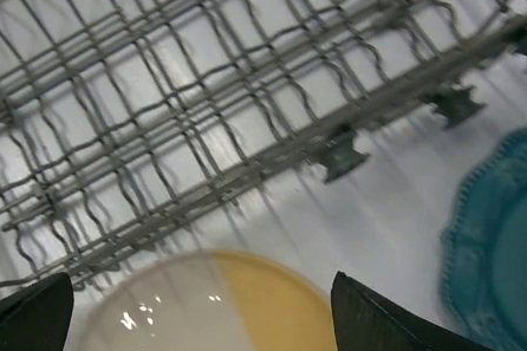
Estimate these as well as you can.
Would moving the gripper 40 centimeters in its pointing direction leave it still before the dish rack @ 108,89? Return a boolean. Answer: False
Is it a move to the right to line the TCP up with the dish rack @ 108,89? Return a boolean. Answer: False
